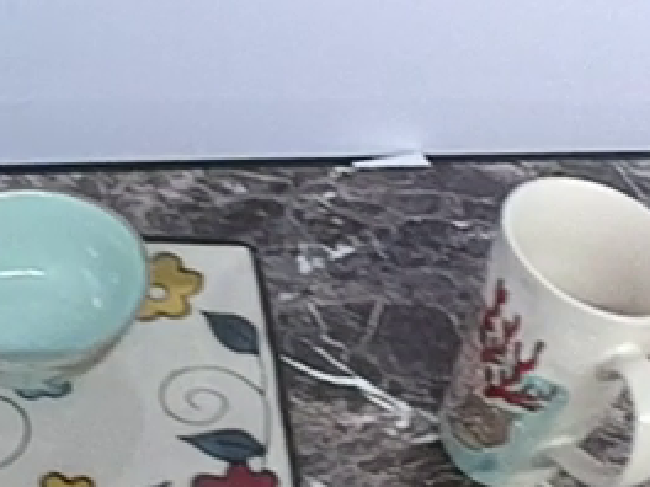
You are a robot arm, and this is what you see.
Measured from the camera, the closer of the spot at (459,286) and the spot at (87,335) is the spot at (87,335).
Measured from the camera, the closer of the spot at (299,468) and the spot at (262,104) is the spot at (299,468).
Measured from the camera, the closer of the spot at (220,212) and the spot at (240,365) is the spot at (240,365).
